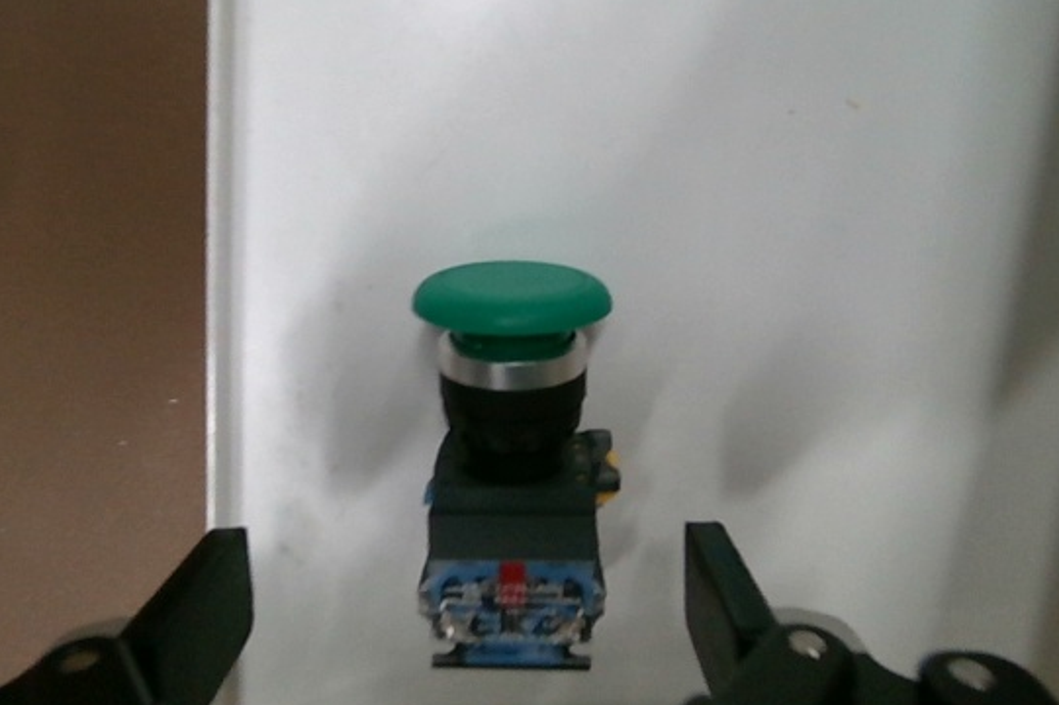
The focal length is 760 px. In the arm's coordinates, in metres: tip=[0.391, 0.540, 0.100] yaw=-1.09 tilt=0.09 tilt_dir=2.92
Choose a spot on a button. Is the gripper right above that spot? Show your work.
Button: at (511, 457)
Where the gripper would land: (467, 541)
Offset right in the picture ≈ 0.011 m
Offset up in the picture ≈ 0.027 m
Picture right, in the arm's axes = (cos(yaw), sin(yaw)) = (cos(-1.09), sin(-1.09)) = (0.462, -0.887)
Picture up, in the arm's axes = (-sin(yaw), cos(yaw)) = (0.887, 0.462)
Move = offset right × picture right + offset up × picture up = 0.011 × (0.462, -0.887) + 0.027 × (0.887, 0.462) = (0.029, 0.003) m
Target = tip + move = (0.391, 0.540) + (0.029, 0.003) = (0.420, 0.543) m
Distance to move = √(0.029² + 0.003²) = 0.029 m
Lined up (within 0.02 m)? 0.029 ≥ 0.02, so no
